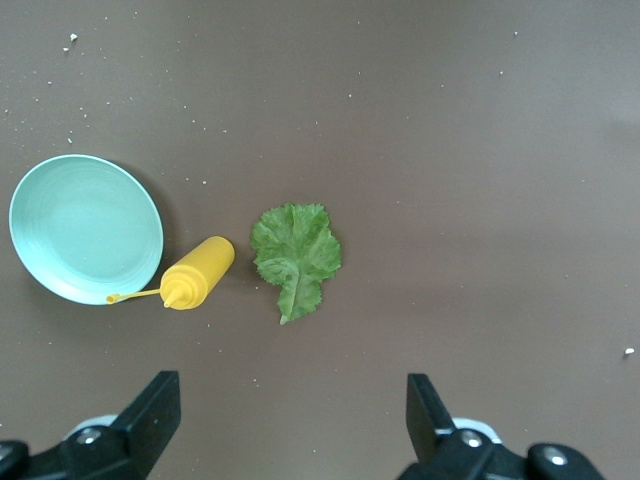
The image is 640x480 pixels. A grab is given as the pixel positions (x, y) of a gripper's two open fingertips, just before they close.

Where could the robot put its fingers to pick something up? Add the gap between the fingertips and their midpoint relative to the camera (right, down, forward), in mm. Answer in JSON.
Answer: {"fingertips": [[161, 271], [202, 309]], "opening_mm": 54, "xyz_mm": [-139, 48, 383]}

